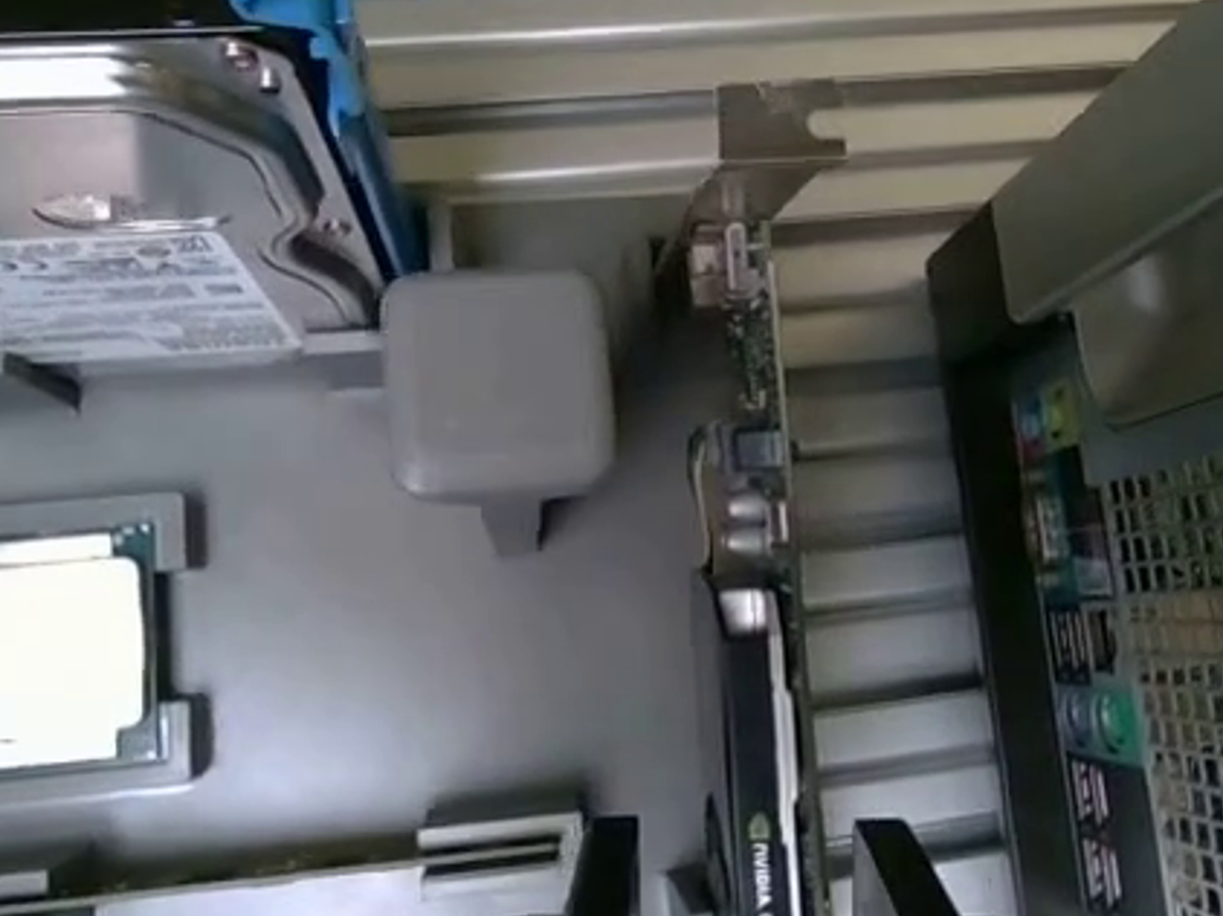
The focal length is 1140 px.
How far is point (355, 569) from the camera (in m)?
0.270
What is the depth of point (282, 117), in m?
0.154
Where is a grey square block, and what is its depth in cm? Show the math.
Location: (497, 357)
Endpoints: (492, 273), (505, 501)
Apparent size = √((505 - 492)² + (501 - 273)²) = 228 px
Physical size ≈ 2.9 cm
Distance from the camera = focal length · physical size / apparent size = 1140 · 2.9 / 228 = 14.5 cm
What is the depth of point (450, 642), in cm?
27.1
